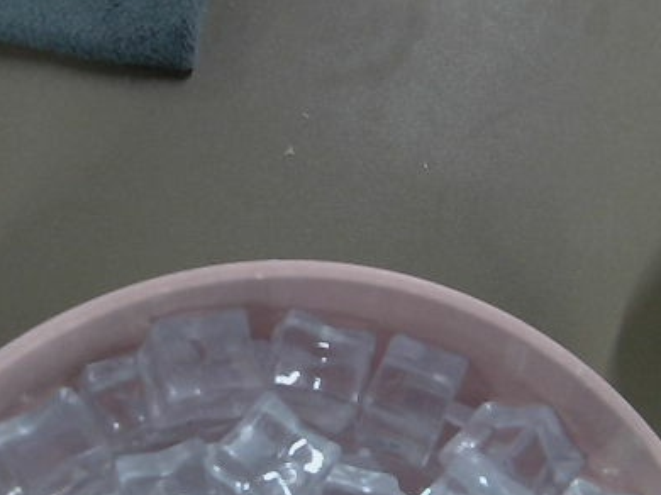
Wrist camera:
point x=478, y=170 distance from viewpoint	27.6 cm
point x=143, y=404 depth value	18.4 cm
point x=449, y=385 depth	19.4 cm
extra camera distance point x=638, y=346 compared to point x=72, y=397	9.8 cm
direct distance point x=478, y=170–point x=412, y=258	3.9 cm
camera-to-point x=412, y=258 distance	26.8 cm
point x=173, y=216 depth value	25.7 cm
